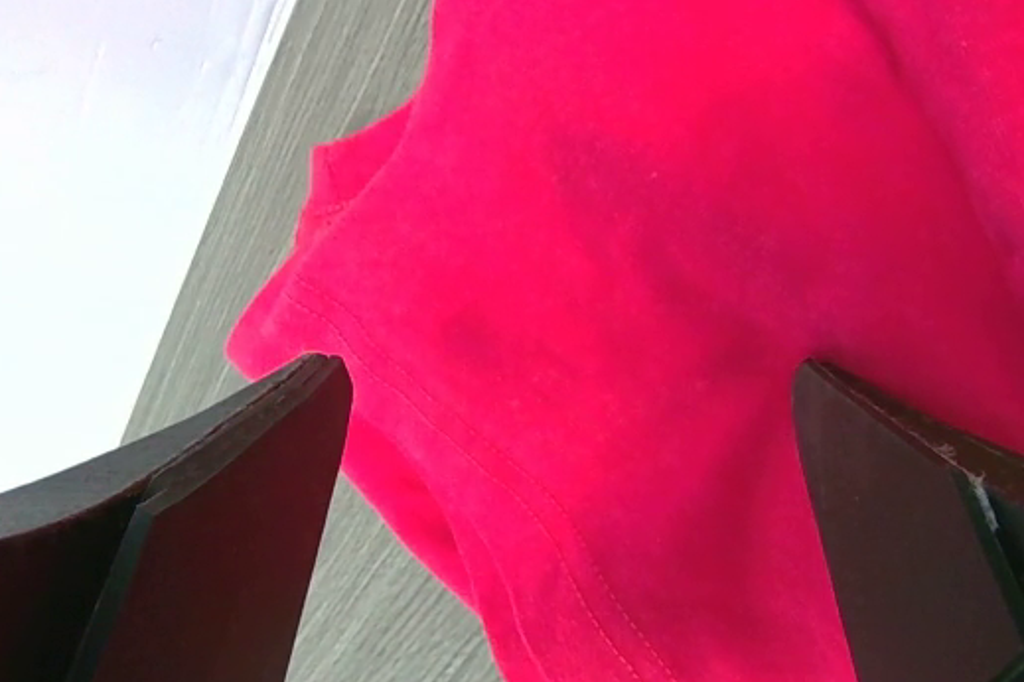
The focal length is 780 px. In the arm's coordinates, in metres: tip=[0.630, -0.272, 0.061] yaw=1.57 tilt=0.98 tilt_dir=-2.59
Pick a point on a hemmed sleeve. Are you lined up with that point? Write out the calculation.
Hemmed sleeve: at (606, 454)
Where the gripper would land if lowered straight down: (628, 359)
Gap right in the image ≈ -0.005 m
Gap up in the image ≈ -0.021 m
Image right, in the arm's axes = (cos(yaw), sin(yaw)) = (cos(1.57), sin(1.57)) = (0.001, 1.000)
Image up, in the arm's axes = (-sin(yaw), cos(yaw)) = (-1.000, 0.001)
Move = gap right * image right + gap up * image up = -0.005 * (0.001, 1.000) + (-0.021) * (-1.000, 0.001) = (0.021, -0.005) m
Goal = tip + move = (0.630, -0.272) + (0.021, -0.005) = (0.651, -0.277) m
Distance to move = sqrt(0.021^2 + (-0.005)^2) = 0.022 m
Lined up (within 0.02 m)? 0.022 >= 0.02, so no
